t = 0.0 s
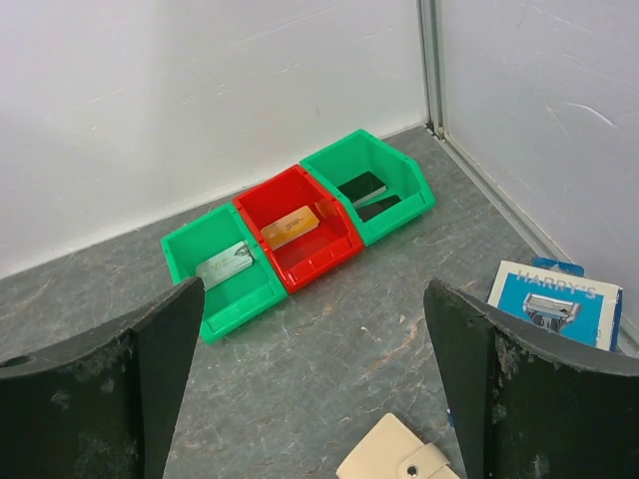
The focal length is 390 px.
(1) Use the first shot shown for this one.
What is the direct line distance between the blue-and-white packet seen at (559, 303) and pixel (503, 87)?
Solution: around 28.3 cm
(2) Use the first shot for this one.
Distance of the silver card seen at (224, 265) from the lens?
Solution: around 60.5 cm
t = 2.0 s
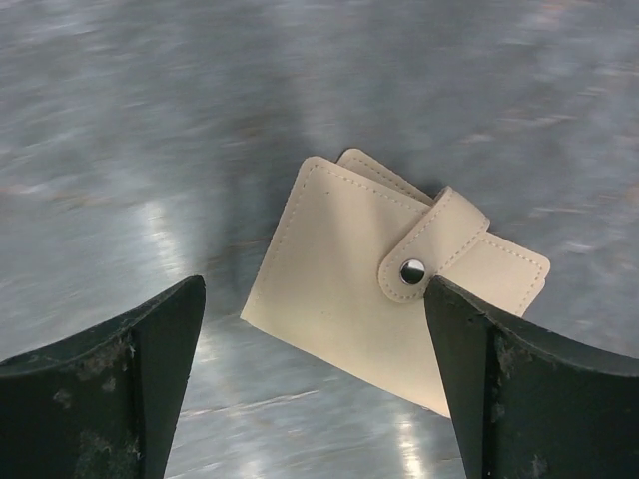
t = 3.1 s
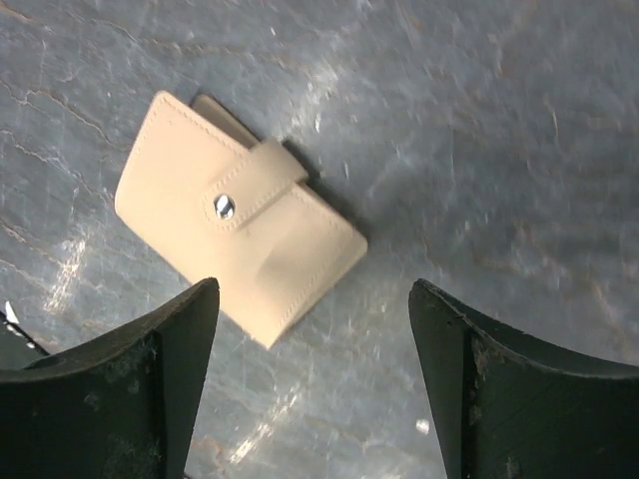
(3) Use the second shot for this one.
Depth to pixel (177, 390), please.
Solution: around 12.2 cm
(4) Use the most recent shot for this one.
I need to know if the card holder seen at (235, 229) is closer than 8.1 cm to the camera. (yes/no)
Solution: no
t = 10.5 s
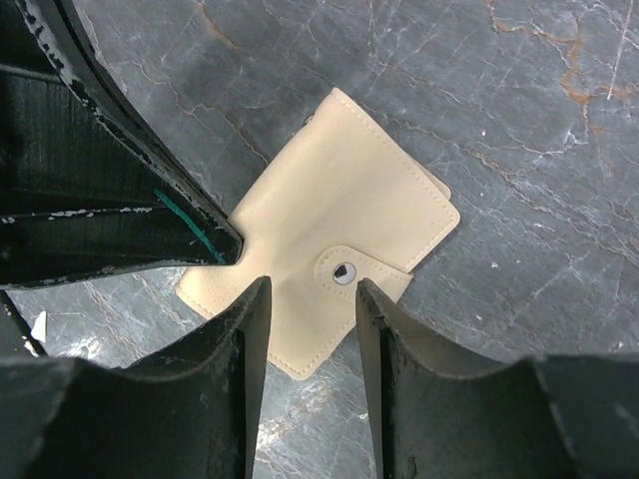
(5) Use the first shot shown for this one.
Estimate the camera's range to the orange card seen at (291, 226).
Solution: around 62.4 cm
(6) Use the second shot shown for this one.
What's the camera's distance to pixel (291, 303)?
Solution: around 15.6 cm
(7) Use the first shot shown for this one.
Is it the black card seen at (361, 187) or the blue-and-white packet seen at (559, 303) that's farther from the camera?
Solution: the black card
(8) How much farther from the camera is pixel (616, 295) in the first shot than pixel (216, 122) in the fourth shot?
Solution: 18.4 cm
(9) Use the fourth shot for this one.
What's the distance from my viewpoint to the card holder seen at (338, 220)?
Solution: around 15.9 cm
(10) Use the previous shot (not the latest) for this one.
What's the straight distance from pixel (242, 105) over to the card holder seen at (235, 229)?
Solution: around 5.7 cm
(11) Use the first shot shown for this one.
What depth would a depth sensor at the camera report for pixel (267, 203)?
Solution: around 61.7 cm
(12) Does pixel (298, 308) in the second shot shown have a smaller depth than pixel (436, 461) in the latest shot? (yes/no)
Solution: no
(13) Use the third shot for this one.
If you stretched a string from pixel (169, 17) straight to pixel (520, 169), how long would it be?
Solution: around 16.5 cm
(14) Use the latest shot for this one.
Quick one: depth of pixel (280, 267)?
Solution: around 16.1 cm
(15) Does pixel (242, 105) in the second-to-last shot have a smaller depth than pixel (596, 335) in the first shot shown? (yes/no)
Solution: yes
